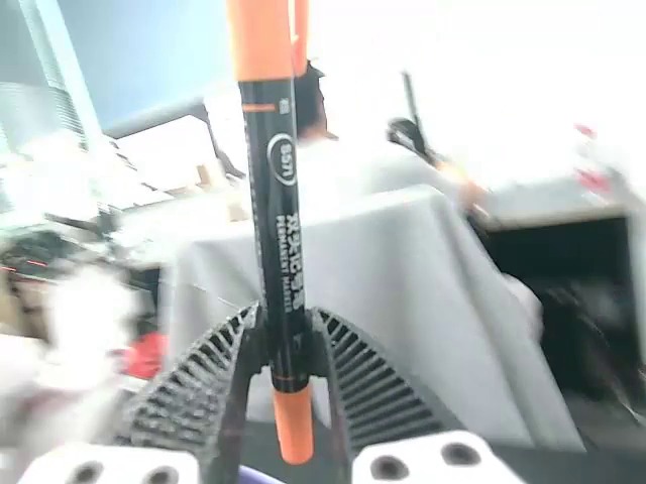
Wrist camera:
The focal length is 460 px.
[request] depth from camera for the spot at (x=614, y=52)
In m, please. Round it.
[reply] Around 1.4 metres.
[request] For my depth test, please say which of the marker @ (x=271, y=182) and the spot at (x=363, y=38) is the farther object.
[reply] The spot at (x=363, y=38).
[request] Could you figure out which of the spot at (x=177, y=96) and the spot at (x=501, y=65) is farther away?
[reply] The spot at (x=177, y=96).
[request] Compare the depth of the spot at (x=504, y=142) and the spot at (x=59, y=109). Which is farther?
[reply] The spot at (x=59, y=109).
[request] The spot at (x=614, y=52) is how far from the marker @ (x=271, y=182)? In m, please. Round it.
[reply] Around 1.7 metres.
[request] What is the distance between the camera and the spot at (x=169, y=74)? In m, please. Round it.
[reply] Around 2.3 metres.
